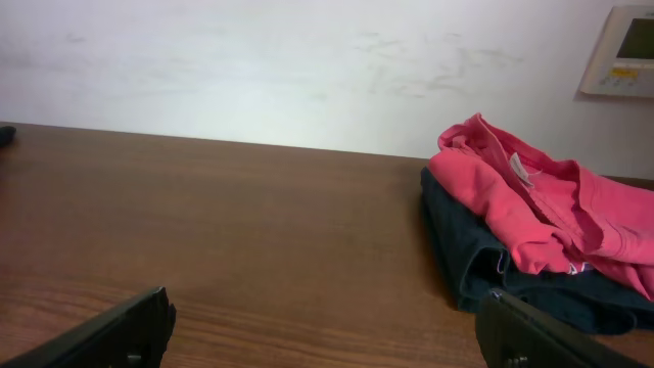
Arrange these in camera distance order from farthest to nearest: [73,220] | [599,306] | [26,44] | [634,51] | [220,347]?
[26,44] → [634,51] → [73,220] → [599,306] → [220,347]

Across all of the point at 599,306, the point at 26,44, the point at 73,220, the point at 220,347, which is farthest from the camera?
the point at 26,44

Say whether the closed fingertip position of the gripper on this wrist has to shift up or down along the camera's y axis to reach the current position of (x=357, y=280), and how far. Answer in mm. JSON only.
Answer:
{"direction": "down", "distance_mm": 65}

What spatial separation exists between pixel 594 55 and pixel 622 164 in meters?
0.214

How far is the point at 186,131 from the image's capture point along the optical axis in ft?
2.154

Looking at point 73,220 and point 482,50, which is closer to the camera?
point 73,220

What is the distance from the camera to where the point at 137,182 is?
498 mm

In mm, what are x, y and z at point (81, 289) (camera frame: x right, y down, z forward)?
(-234, 103, 317)

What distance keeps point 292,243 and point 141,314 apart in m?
0.311

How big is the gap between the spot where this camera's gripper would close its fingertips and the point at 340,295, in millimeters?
240

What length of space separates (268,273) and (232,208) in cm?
13.8

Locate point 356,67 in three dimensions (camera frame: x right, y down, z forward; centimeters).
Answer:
(5.4, -19.5, 56.1)

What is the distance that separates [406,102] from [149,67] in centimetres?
46.9

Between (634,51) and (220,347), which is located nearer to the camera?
(220,347)

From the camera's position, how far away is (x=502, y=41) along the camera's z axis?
516mm

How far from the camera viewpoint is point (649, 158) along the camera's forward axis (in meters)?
0.577

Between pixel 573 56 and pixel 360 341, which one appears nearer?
pixel 360 341

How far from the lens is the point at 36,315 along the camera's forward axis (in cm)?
29.0

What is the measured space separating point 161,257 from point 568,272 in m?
0.404

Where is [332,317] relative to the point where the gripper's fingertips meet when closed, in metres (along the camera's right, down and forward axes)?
(0.008, 0.087, 0.206)

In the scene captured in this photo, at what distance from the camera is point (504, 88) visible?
54.8 centimetres

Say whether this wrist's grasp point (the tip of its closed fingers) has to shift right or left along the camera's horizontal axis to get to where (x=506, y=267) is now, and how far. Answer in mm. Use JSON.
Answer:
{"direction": "right", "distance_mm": 162}

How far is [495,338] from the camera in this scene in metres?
0.086

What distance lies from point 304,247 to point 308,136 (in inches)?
11.65

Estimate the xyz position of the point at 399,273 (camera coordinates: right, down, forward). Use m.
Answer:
(0.080, 0.096, 0.353)

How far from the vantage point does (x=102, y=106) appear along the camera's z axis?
653mm

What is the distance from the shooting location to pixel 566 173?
1.186ft
